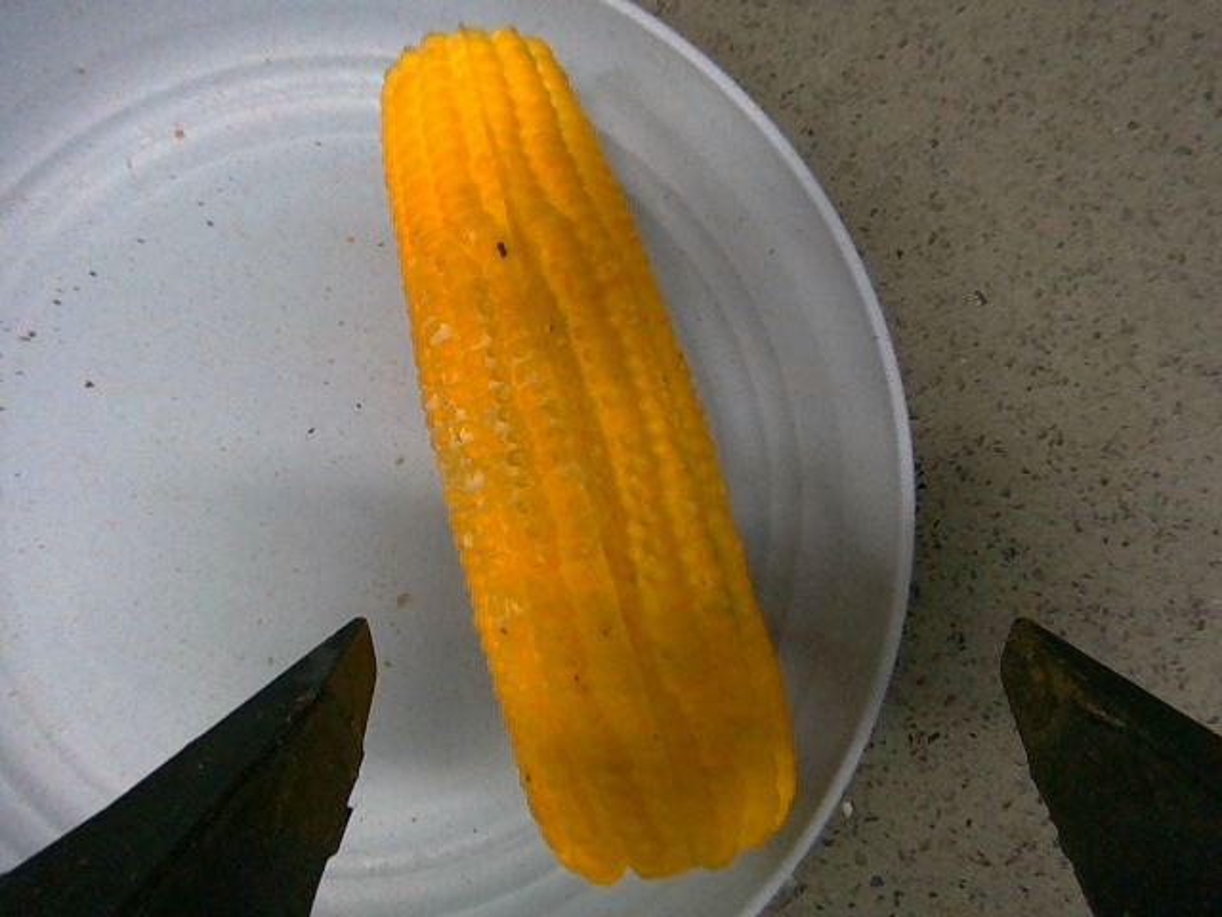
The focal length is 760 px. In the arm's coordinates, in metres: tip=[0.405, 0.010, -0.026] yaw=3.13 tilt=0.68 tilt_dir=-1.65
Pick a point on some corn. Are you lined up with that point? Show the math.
Corn: at (634, 667)
Going straight down, the gripper lands at: (655, 630)
Error right in the image ≈ -0.003 m
Error up in the image ≈ -0.006 m
Image right, in the arm's axes = (cos(yaw), sin(yaw)) = (cos(3.13), sin(3.13)) = (-1.000, 0.012)
Image up, in the arm's axes = (-sin(yaw), cos(yaw)) = (-0.012, -1.000)
Move = error right × image right + error up × image up = -0.003 × (-1.000, 0.012) + (-0.006) × (-0.012, -1.000) = (0.003, 0.006) m
Goal = tip + move = (0.405, 0.010) + (0.003, 0.006) = (0.408, 0.016) m
Distance to move = √(0.003² + 0.006²) = 0.007 m
Lined up (within 0.02 m)? 0.007 < 0.02, so yes
